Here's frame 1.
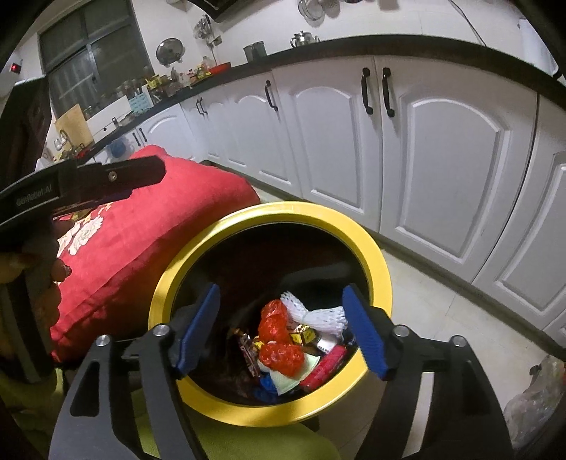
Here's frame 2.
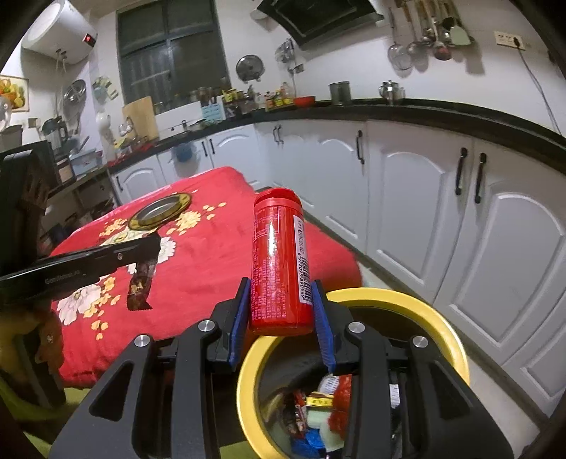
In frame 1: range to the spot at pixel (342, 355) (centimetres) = 30
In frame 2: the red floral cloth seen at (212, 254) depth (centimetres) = 33
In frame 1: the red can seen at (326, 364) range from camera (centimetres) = 29
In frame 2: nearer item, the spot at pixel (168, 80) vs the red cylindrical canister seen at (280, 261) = red cylindrical canister seen at (280, 261)
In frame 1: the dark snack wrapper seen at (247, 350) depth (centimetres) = 35
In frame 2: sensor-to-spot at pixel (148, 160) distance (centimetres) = 138
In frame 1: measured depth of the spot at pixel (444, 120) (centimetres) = 32
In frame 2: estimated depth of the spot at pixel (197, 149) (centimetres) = 151
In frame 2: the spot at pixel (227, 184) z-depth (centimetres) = 58
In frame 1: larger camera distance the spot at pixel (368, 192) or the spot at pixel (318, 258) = spot at pixel (368, 192)
